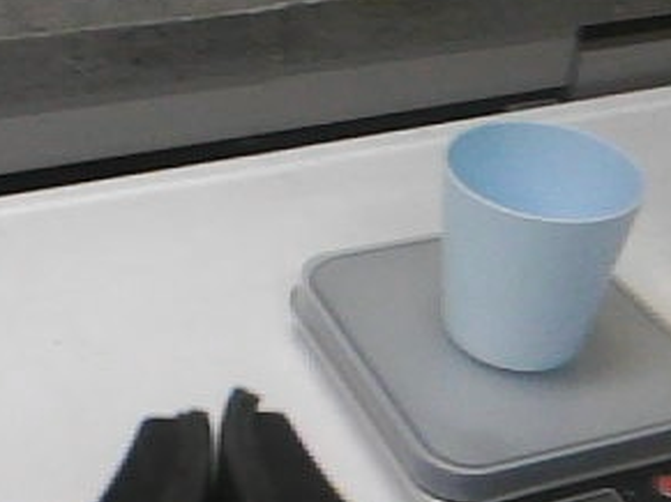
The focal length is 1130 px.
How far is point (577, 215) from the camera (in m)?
0.463
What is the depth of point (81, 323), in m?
0.544
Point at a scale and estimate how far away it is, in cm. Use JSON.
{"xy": [596, 491], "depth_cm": 43.2}
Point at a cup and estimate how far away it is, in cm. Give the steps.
Location: (566, 199)
Opposite edges: (536, 370), (545, 124)
Size in pixels = sqrt((545 - 536)**2 + (370 - 124)**2) = 246 px
Actual size ~ 10.0 cm
Depth = focal length * actual size / size in pixels = 1130 * 10.0 / 246 = 45.9 cm
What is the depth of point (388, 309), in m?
0.499
